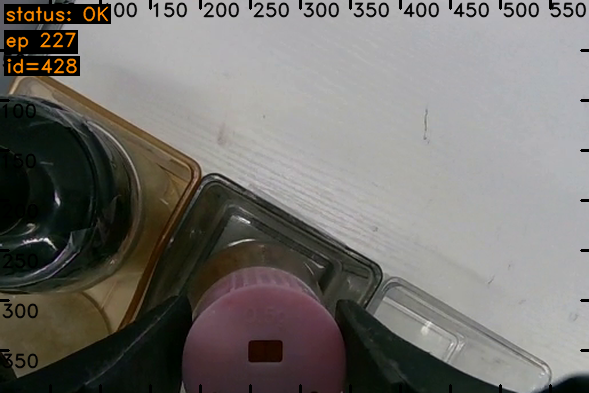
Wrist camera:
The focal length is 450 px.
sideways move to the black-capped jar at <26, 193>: 6cm to the left
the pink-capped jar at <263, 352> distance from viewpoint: 11cm
